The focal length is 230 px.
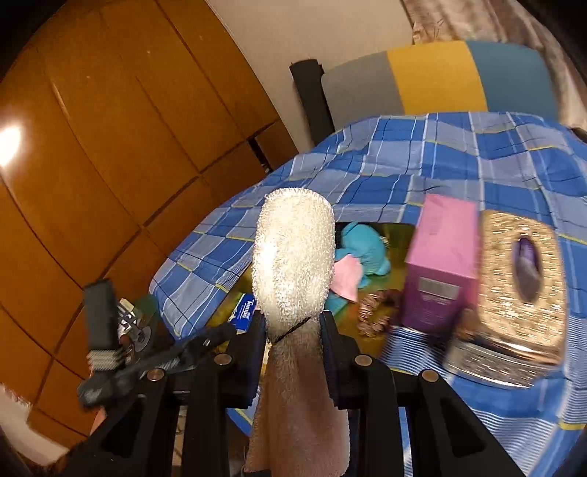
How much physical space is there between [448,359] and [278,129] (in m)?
1.57

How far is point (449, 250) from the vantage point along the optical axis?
15.1 centimetres

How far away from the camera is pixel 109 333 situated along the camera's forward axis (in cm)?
13.3

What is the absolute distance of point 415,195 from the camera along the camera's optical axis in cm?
40.9

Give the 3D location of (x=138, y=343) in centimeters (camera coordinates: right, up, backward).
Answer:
(-44.9, -25.7, -51.5)

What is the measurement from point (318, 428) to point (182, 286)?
0.63 meters

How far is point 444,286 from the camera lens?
0.502 ft

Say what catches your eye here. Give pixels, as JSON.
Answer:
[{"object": "glittery tissue box", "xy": [521, 290]}]

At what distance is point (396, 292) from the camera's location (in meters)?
0.27

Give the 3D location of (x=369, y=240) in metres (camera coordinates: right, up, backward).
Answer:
(0.109, 0.022, -0.303)

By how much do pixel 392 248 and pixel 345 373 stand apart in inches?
12.32

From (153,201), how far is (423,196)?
1009 millimetres

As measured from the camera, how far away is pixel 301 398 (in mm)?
89

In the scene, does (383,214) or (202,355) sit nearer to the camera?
(202,355)

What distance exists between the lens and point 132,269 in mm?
798

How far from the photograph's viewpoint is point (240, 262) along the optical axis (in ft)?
1.79

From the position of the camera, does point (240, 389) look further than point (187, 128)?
No

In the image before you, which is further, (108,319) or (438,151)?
(438,151)
